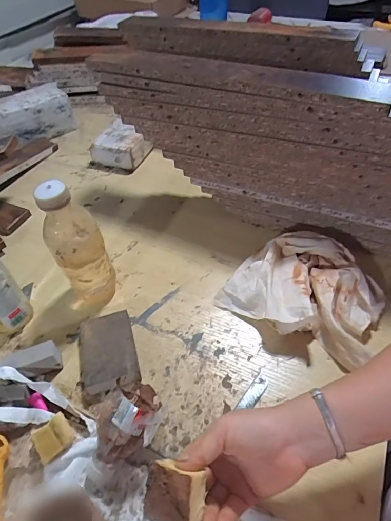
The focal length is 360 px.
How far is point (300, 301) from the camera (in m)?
0.501
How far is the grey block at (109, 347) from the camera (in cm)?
49.2
